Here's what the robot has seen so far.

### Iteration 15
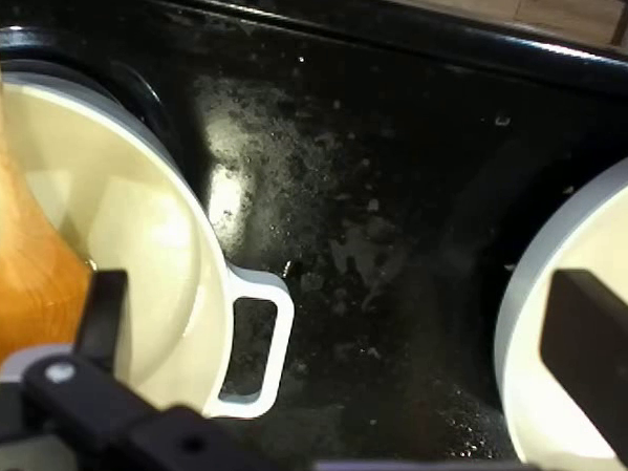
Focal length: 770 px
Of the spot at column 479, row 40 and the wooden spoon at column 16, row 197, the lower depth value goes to the wooden spoon at column 16, row 197.
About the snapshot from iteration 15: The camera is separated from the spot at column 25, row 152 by 0.43 metres.
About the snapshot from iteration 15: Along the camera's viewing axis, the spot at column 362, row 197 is 0.50 metres out.

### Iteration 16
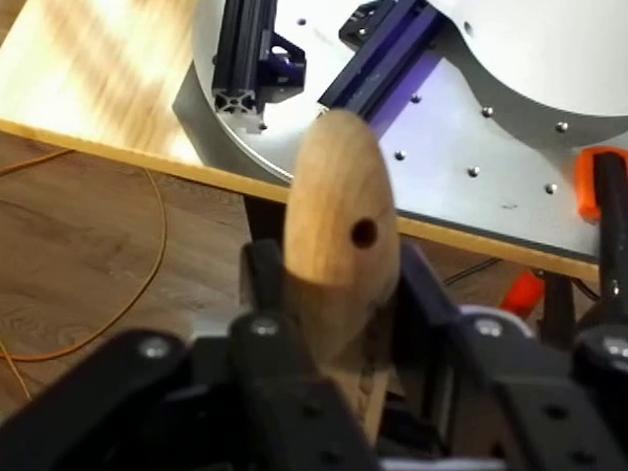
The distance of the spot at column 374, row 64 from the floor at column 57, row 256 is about 1.07 metres.
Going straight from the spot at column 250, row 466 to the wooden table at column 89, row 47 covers 0.43 metres.
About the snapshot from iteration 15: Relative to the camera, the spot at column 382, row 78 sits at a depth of 0.48 metres.

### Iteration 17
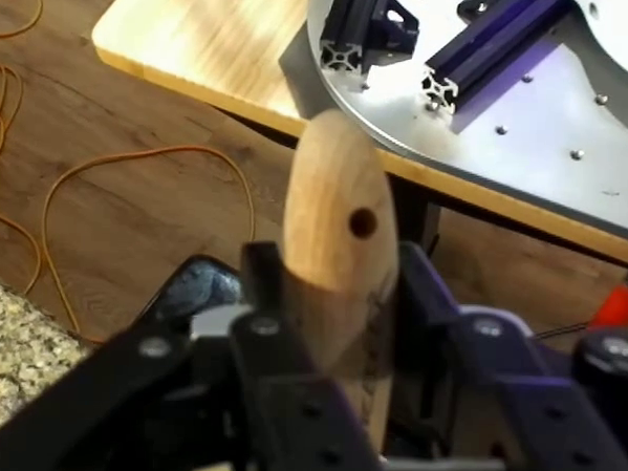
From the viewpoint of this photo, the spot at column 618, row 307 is 0.53 metres away.

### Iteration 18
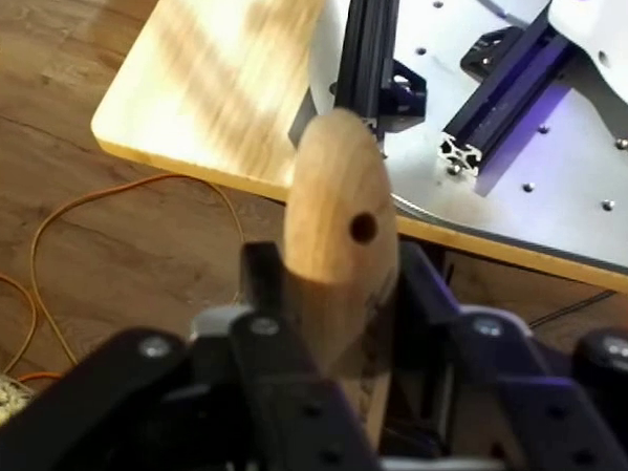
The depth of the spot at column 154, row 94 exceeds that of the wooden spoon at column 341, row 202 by 0.35 metres.
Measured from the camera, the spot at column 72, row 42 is 1.73 metres away.
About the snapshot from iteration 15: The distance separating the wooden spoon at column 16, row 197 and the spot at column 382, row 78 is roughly 0.23 metres.
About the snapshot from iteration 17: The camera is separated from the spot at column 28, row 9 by 1.77 metres.
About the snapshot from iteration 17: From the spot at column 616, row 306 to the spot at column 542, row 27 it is 0.19 metres.
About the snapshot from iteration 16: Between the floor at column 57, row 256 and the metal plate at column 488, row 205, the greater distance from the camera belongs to the floor.
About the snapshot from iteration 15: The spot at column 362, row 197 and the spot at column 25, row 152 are 0.21 metres apart.
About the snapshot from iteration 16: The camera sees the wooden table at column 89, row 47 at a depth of 0.49 metres.
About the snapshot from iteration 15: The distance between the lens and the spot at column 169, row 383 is 0.45 metres.
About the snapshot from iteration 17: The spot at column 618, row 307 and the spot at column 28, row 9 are 1.63 metres apart.
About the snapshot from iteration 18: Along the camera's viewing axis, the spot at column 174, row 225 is 1.47 metres out.
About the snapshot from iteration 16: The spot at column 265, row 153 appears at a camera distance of 0.44 metres.
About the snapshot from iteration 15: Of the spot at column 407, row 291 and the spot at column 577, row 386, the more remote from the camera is the spot at column 407, row 291.
